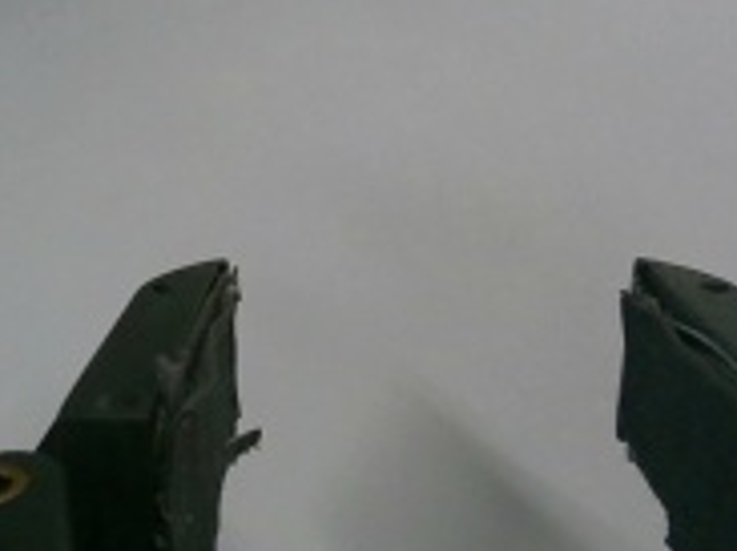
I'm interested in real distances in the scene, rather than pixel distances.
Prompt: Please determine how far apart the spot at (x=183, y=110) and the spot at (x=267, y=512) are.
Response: about 9.6 cm

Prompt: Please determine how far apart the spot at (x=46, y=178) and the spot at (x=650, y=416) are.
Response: about 13.0 cm

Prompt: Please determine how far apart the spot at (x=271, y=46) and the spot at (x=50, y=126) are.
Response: about 5.3 cm

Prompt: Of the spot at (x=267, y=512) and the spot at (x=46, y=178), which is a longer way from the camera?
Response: the spot at (x=46, y=178)

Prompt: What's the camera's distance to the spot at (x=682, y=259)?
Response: about 15.7 cm

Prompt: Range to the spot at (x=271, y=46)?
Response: about 20.3 cm

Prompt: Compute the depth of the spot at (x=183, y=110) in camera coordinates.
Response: about 18.9 cm

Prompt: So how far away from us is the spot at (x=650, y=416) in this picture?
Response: about 9.3 cm

